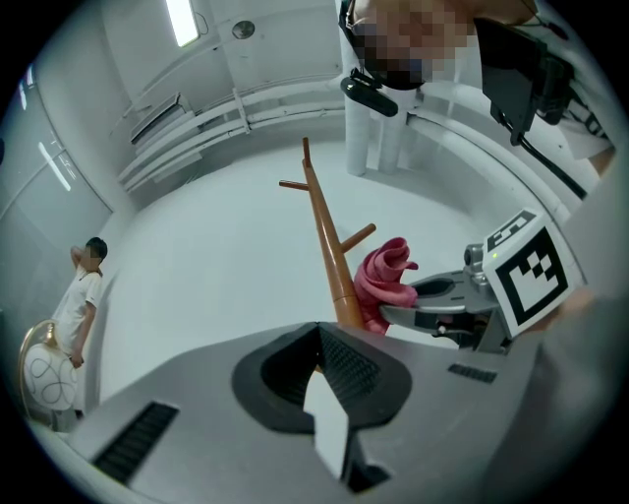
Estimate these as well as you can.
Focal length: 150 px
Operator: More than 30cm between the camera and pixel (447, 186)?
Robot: yes
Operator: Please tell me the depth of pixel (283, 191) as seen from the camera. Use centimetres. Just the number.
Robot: 77.0
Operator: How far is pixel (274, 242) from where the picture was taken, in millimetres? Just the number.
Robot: 575
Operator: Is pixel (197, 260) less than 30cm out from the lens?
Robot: no
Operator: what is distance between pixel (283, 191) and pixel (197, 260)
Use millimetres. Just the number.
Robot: 556
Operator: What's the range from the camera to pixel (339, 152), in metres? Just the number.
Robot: 1.004
